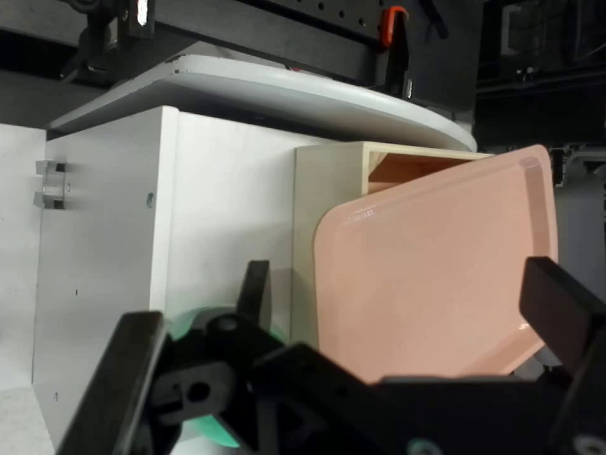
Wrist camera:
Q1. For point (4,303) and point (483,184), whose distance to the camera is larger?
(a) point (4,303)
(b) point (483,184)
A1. a

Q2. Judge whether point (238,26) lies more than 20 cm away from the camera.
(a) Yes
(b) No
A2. a

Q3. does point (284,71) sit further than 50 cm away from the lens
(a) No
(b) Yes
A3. a

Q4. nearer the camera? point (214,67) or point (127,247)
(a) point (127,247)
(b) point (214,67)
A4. b

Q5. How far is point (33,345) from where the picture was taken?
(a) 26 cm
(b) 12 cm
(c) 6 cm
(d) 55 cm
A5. d

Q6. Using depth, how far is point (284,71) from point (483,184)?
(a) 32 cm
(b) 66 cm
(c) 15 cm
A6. c

